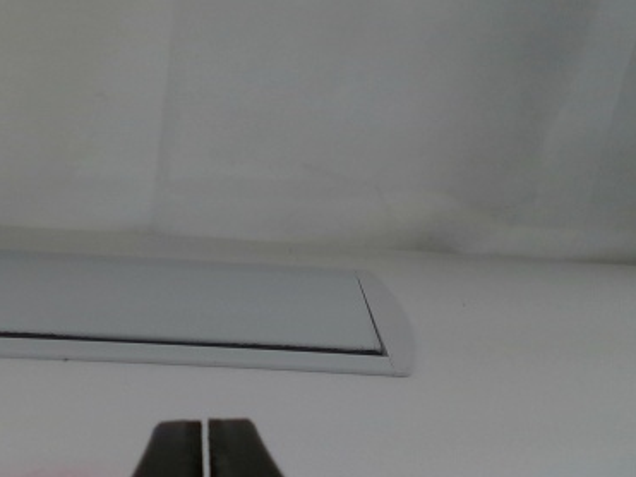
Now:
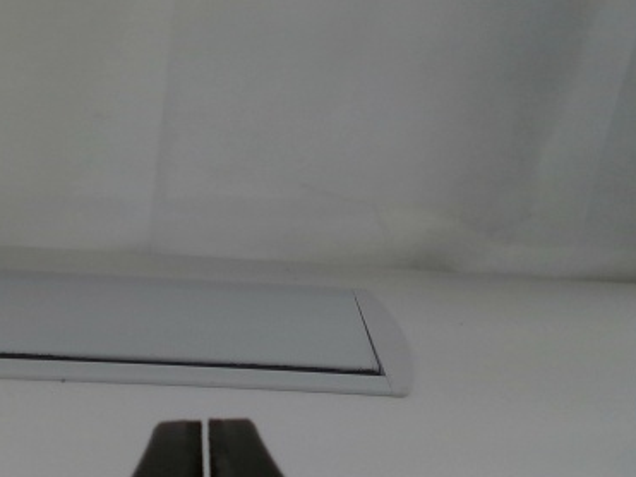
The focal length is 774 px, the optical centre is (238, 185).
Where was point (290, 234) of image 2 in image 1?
[293, 215]
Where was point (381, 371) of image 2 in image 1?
[383, 351]
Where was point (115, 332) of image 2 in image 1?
[118, 311]
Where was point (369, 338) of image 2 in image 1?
[371, 319]
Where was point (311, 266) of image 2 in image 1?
[313, 247]
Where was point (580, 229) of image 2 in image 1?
[584, 210]
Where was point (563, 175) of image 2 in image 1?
[567, 157]
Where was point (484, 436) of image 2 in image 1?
[486, 416]
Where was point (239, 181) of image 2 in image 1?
[241, 161]
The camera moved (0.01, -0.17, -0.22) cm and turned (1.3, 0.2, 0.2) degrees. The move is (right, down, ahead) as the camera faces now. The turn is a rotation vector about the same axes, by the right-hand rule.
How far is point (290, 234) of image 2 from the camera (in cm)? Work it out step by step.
Match in image 1: (293, 215)
Lens distortion: small
With the camera's turn undone = (293, 215) rotated by (-1.3, -0.2, -0.2) degrees = (290, 232)
Parallax in y = 232 − 234 = -2 px, too small to triangulate
Depth by eye ≈ 58.3 cm
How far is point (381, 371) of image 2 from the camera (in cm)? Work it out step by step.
Match in image 1: (383, 351)
Lens distortion: small
With the camera's turn undone = (383, 351) rotated by (-1.3, -0.2, -0.2) degrees = (382, 369)
Parallax in y = 369 − 371 = -2 px, too small to triangulate
Depth by eye ≈ 45.8 cm
